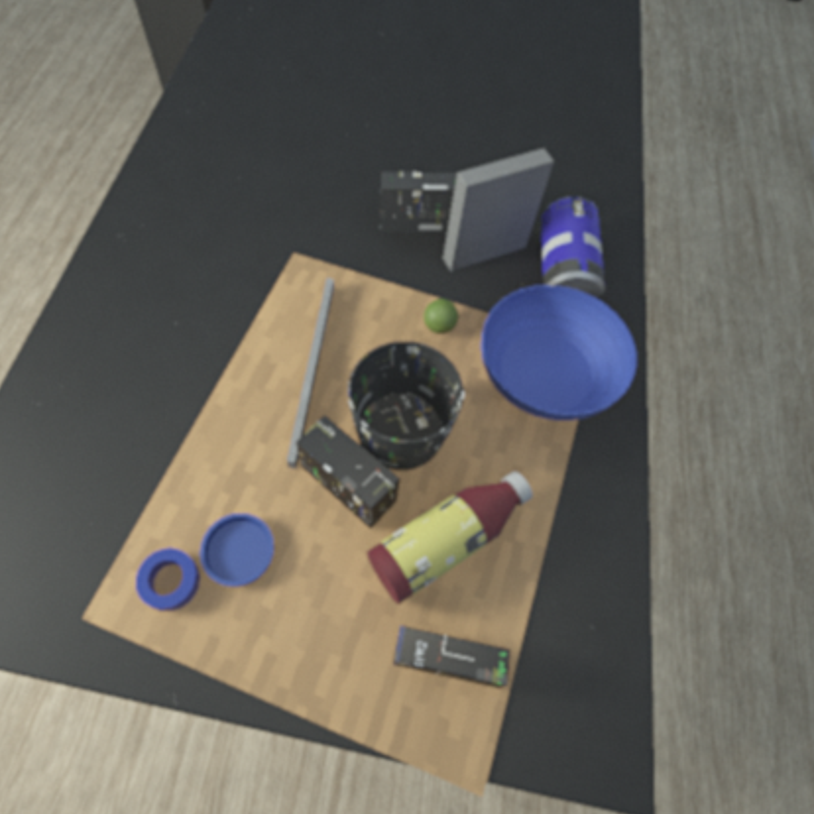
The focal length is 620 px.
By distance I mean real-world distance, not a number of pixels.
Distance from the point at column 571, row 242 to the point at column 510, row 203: 8 cm
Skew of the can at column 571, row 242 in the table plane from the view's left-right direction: 85°
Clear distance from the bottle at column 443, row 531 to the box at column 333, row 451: 2 cm
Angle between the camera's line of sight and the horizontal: 63°
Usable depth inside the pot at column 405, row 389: 9 cm
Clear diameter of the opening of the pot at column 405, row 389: 10 cm
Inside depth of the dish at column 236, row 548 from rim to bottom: 1 cm
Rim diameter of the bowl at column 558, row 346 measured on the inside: 16 cm
